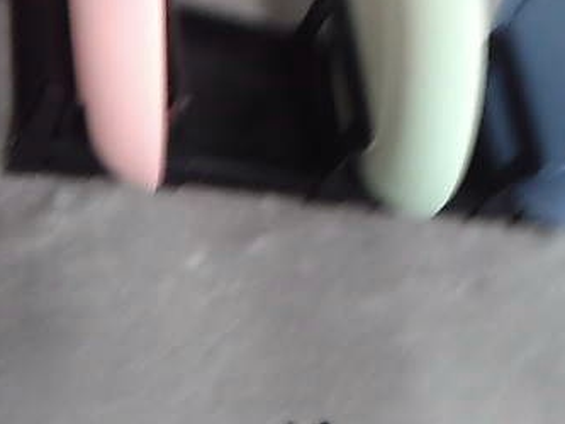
Question: The spot at pixel column 156, row 165 and the spot at pixel column 50, row 397: which one is nearer to the camera?
Answer: spot at pixel column 156, row 165

Question: The spot at pixel column 531, row 223 and the spot at pixel column 150, row 331: which one is nearer to the camera?
Answer: spot at pixel column 150, row 331

Question: The spot at pixel column 535, row 289 and the spot at pixel column 38, row 333: which one is nearer to the camera?
Answer: spot at pixel column 38, row 333

